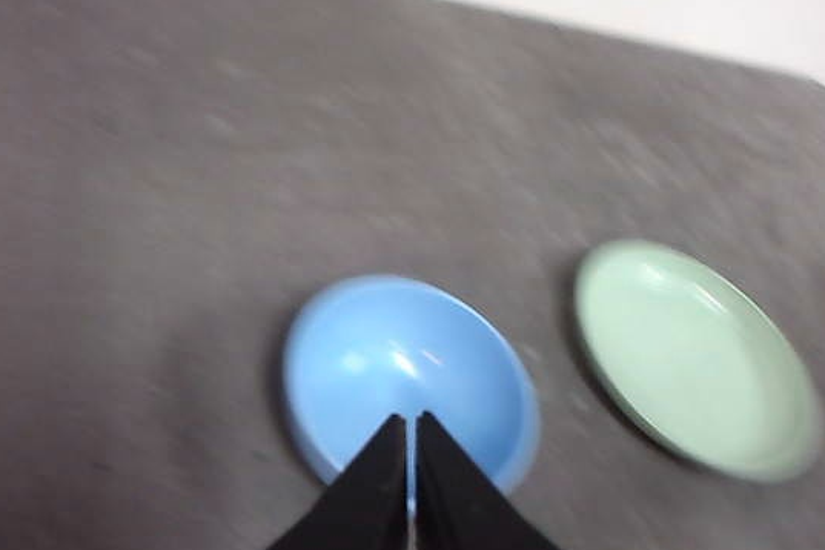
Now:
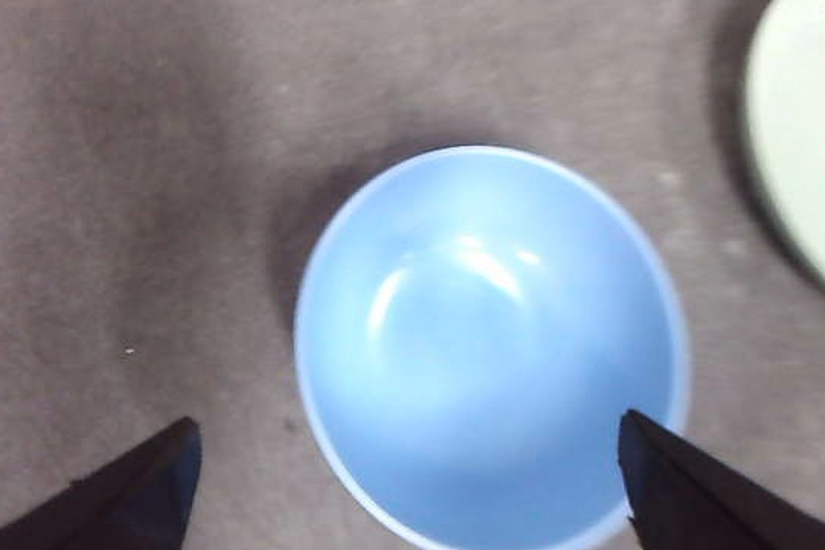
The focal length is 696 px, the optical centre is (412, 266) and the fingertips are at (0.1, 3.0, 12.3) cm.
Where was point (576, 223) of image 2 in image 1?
[468, 337]
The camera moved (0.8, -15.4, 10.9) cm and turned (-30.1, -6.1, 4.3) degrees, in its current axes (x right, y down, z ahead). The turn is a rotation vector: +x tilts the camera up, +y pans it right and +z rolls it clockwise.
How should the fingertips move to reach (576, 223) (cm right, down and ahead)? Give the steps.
Match in image 1: (468, 337)
Lens distortion: small
Without the rotation = (468, 337) rotated by (30.1, 6.1, -4.3) degrees = (545, -58)
Parallax in y = -58 − 223 = -281 px
Pixels from centre = -58 − 266 = -324 px
Depth = (focal length × move down − pixels from centre × move ahead) ÷ parallax = (696 × (-15.4) − (-324) × 10.9) ÷ (-281) = (-10718.4 − (-3531.6)) ÷ (-281) = -7186.8 ÷ (-281) = 25.6 cm
Right of the camera = (x − centre x) × depth ÷ focal length = (576 − 412) × 25.6 ÷ 696 = 6.0 cm
Down from the camera = (y − centre y) × depth ÷ focal length = (223 − 266) × 25.6 ÷ 696 = -1.6 cm
From the fingertips = (right, down, depth) − fingertips = (6.0, -1.6, 25.6) − (0.1, 3.0, 12.3) = (5.9, -4.6, 13.3) cm
Would the fingertips close on that exact spot? no
